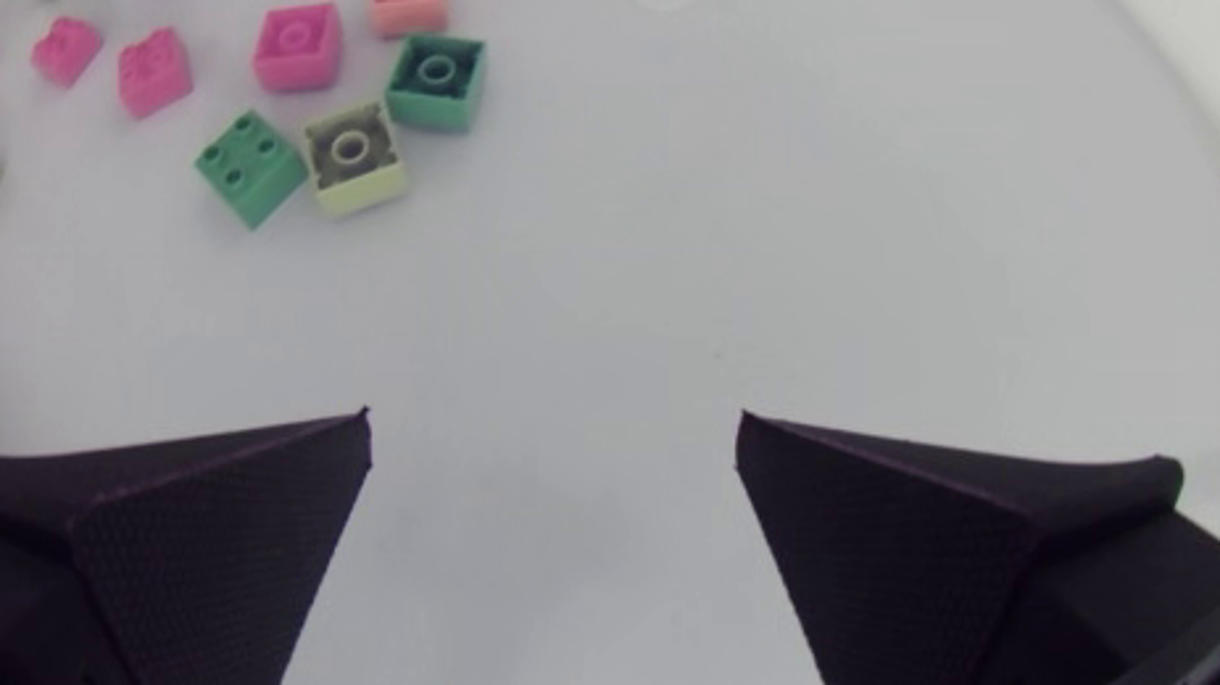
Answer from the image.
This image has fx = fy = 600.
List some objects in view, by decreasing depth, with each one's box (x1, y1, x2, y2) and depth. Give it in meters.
- green toy brick: [387, 34, 485, 132]; 0.220 m
- pink toy brick: [253, 3, 343, 92]; 0.214 m
- pink toy brick: [119, 29, 192, 119]; 0.207 m
- light green toy brick: [303, 100, 408, 216]; 0.195 m
- green toy brick: [195, 111, 308, 229]; 0.193 m

